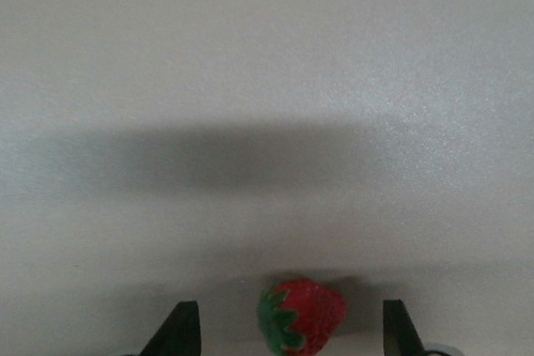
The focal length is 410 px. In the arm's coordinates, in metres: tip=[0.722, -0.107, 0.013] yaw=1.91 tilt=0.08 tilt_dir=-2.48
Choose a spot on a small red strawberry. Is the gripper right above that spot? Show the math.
Small red strawberry: at (300, 311)
Where the gripper would land: (291, 319)
Gap right in the picture ≈ 0.004 m
Gap up in the picture ≈ 0.006 m
Picture right, in the arm's axes = (cos(yaw), sin(yaw)) = (cos(1.91), sin(1.91)) = (-0.333, 0.943)
Picture up, in the arm's axes = (-sin(yaw), cos(yaw)) = (-0.943, -0.333)
Move = gap right × picture right + gap up × picture up = 0.004 × (-0.333, 0.943) + 0.006 × (-0.943, -0.333) = (-0.007, 0.002) m
Goal = tip + move = (0.722, -0.107) + (-0.007, 0.002) = (0.715, -0.105) m
Distance to move = √((-0.007)² + 0.002²) = 0.007 m
Lined up (within 0.02 m)? 0.007 < 0.02, so yes
